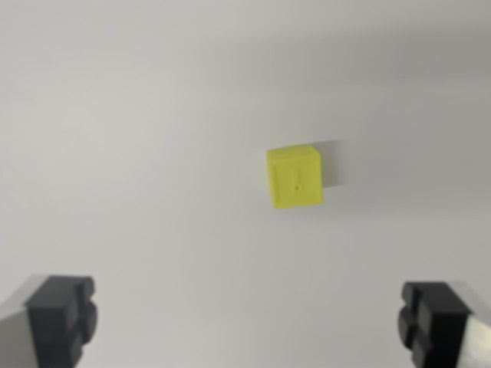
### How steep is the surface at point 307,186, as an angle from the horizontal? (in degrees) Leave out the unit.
2

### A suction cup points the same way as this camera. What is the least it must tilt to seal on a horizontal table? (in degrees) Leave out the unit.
16

